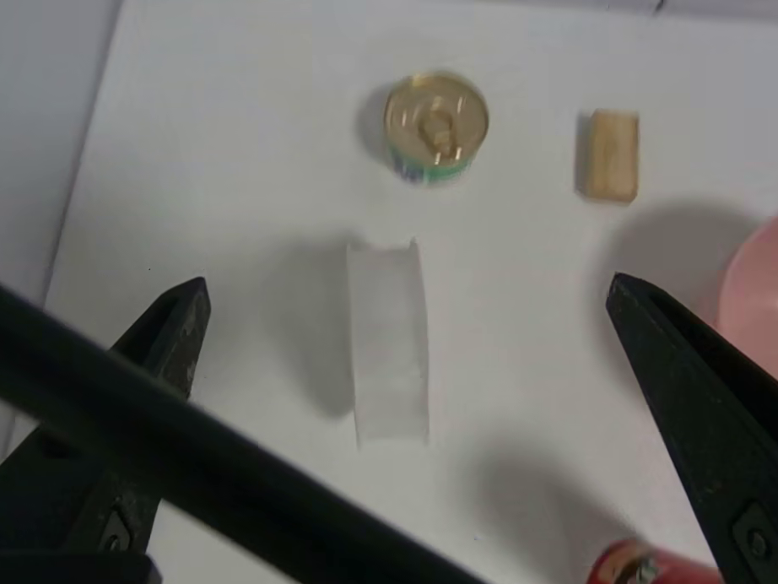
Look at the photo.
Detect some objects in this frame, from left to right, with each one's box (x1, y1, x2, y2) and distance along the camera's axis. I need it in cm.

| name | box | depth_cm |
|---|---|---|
| white rectangular block | [348, 241, 429, 446] | 25.8 |
| small tin can | [384, 72, 489, 184] | 34.1 |
| small wooden block | [582, 110, 639, 203] | 35.5 |

